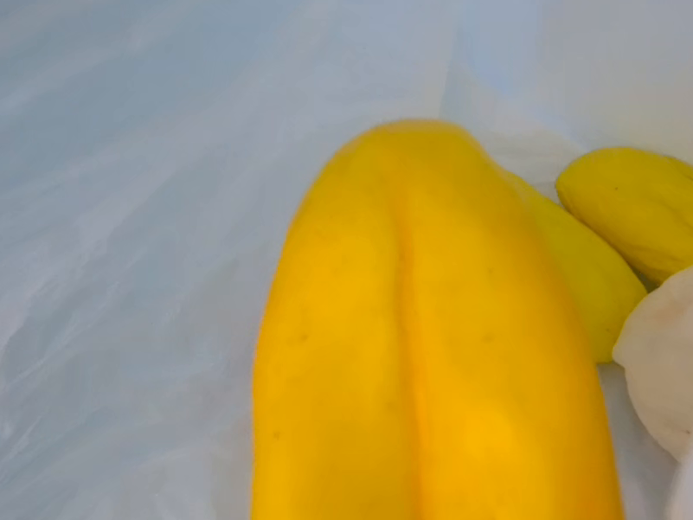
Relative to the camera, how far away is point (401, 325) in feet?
0.22

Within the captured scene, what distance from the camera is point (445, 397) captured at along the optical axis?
0.06 metres

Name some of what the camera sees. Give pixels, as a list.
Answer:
- cream fruit (690, 340)

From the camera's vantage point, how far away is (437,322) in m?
0.07

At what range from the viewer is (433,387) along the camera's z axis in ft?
0.21

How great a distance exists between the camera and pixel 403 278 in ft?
0.23

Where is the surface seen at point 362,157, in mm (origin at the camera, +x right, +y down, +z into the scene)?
(3, -12, 80)

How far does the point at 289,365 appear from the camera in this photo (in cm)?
6.6

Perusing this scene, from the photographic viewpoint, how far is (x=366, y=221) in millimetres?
73

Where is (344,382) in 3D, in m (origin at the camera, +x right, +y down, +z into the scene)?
(0.000, 0.013, 0.063)

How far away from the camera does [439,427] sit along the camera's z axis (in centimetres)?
6.1
